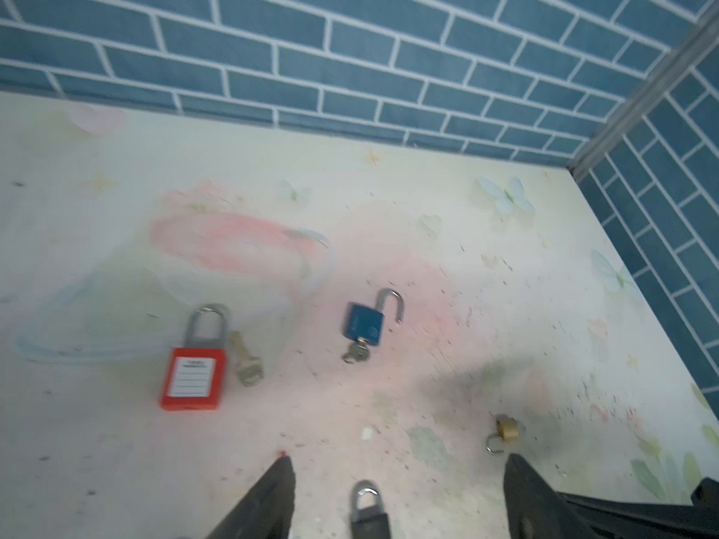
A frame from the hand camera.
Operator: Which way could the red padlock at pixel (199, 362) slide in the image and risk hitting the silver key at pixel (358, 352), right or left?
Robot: Right.
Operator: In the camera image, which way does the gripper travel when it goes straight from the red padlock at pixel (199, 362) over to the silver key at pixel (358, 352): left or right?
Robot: Right.
